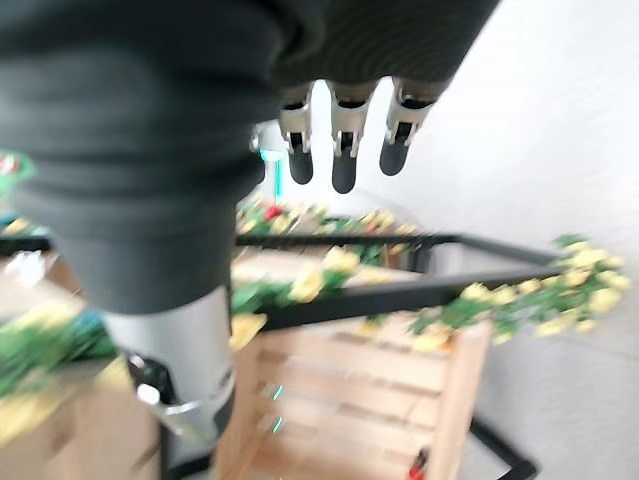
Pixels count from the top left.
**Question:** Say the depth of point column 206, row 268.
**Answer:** 2.7 inches

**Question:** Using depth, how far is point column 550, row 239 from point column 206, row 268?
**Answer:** 34.7 inches

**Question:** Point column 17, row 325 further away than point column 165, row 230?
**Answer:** yes

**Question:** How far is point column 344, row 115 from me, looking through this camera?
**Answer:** 5.5 inches

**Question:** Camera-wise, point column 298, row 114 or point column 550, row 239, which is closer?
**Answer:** point column 298, row 114

